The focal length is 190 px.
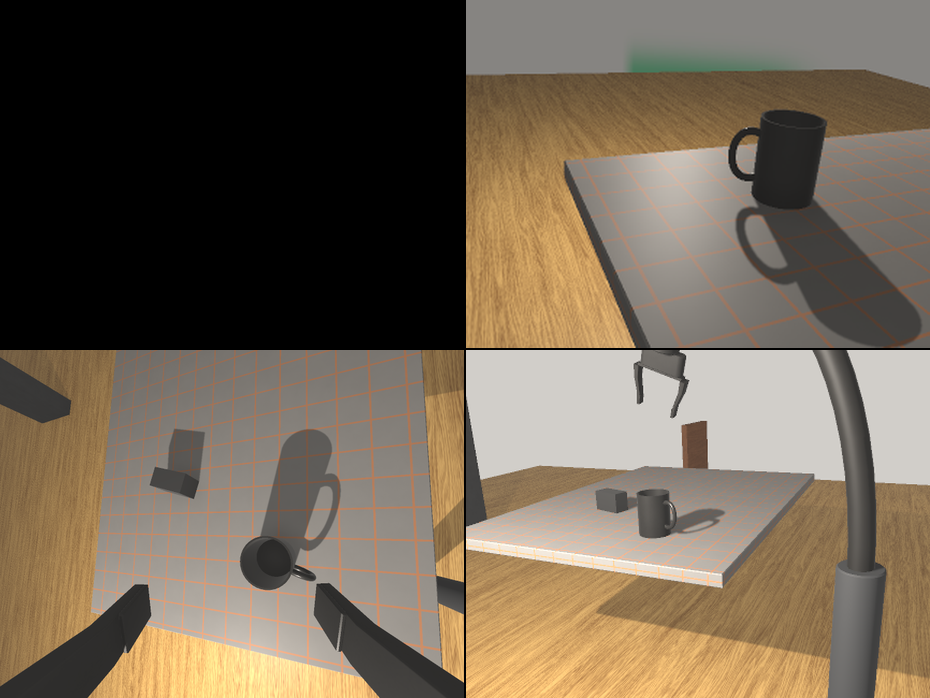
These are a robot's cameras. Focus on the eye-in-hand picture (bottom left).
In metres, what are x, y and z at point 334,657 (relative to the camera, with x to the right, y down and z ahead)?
(0.180, 0.234, 0.333)

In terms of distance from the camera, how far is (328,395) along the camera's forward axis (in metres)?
0.38

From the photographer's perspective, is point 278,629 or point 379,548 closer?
point 379,548

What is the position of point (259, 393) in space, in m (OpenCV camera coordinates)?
(0.063, -0.301, 0.431)

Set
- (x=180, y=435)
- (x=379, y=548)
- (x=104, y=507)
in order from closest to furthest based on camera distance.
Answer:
1. (x=379, y=548)
2. (x=180, y=435)
3. (x=104, y=507)

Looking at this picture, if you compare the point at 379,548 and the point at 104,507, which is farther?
the point at 104,507

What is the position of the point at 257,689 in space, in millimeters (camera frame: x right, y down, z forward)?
(144, 953, 1095)

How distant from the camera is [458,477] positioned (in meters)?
0.87

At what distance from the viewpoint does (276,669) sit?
3.508ft

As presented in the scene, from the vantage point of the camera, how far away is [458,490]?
865 mm

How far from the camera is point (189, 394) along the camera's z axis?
19.77 inches

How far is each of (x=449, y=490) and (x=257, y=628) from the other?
114.3 cm

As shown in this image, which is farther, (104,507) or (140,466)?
(104,507)

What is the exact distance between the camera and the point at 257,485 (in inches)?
16.23

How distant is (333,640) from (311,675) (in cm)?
125.7

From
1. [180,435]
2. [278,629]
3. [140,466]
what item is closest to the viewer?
[278,629]

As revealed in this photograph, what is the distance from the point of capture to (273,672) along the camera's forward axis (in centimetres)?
107.2

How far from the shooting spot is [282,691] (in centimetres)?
104.7

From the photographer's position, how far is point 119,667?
1465 millimetres

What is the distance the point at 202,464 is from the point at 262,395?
20.5cm

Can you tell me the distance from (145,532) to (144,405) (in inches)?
14.86

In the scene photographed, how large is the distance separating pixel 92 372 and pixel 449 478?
3008mm

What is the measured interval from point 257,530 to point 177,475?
21.4 cm
